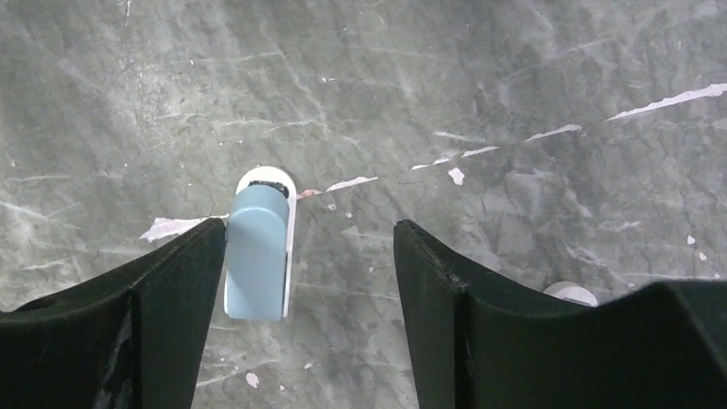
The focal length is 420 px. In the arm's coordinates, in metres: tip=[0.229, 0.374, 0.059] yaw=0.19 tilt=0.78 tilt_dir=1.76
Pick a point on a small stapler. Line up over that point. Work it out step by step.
Small stapler: at (259, 253)
Where the gripper would land: (313, 205)
Gap right in the picture ≈ -0.018 m
Gap up in the picture ≈ -0.010 m
Picture right, in the arm's axes = (cos(yaw), sin(yaw)) = (cos(0.19), sin(0.19)) = (0.982, 0.189)
Picture up, in the arm's axes = (-sin(yaw), cos(yaw)) = (-0.189, 0.982)
Move = gap right · picture right + gap up · picture up = -0.018 · (0.982, 0.189) + (-0.010) · (-0.189, 0.982) = (-0.016, -0.013) m
Goal = tip + move = (0.229, 0.374) + (-0.016, -0.013) = (0.213, 0.361) m
Length of the move = √((-0.016)² + (-0.013)²) = 0.021 m
Lined up before moving (within 0.02 m)? 0.021 ≥ 0.02, so no
